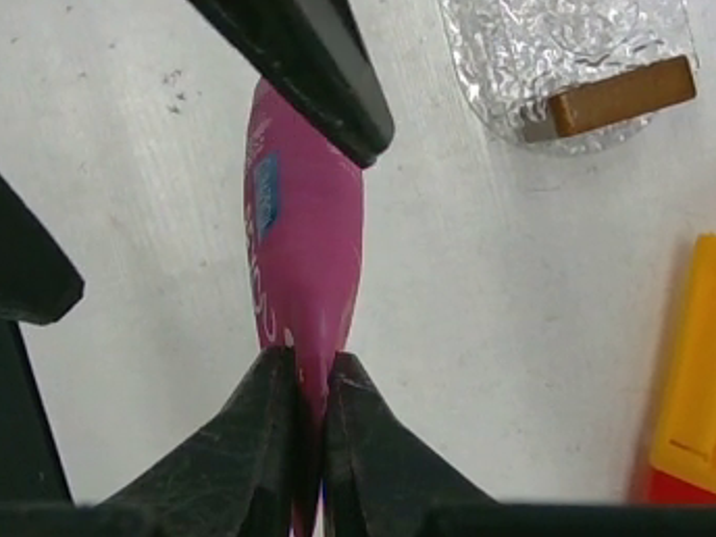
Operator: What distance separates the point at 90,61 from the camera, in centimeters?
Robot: Approx. 42.0 centimeters
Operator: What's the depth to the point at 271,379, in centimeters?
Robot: Approx. 12.4 centimeters
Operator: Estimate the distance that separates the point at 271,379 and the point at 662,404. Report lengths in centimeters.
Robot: Approx. 34.0 centimeters
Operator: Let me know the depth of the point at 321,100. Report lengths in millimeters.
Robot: Approx. 107 millimeters
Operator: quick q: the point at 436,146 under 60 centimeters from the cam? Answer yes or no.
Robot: Yes
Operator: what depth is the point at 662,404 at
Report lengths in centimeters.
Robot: Approx. 41.6 centimeters
